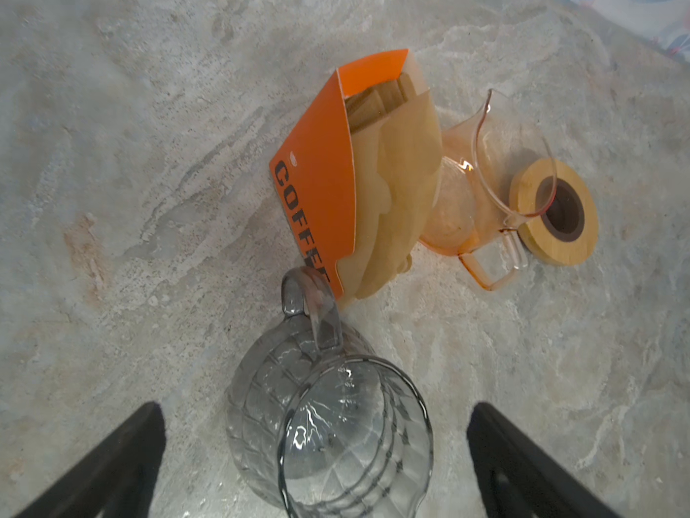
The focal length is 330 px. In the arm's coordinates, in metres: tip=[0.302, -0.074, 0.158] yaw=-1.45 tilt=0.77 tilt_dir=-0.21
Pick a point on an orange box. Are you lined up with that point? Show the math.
Orange box: at (313, 163)
Where the gripper would land if it went straight down: (256, 365)
Offset right in the picture ≈ 0.022 m
Offset up in the picture ≈ 0.111 m
Picture right, in the arm's axes = (cos(yaw), sin(yaw)) = (cos(-1.45), sin(-1.45)) = (0.121, -0.993)
Picture up, in the arm's axes = (-sin(yaw), cos(yaw)) = (0.993, 0.121)
Move = offset right · picture right + offset up · picture up = 0.022 · (0.121, -0.993) + 0.111 · (0.993, 0.121) = (0.113, -0.008) m
Target = tip + move = (0.302, -0.074) + (0.113, -0.008) = (0.415, -0.082) m
Length of the move = √(0.113² + (-0.008)²) = 0.113 m
Lined up (within 0.02 m)? 0.113 ≥ 0.02, so no
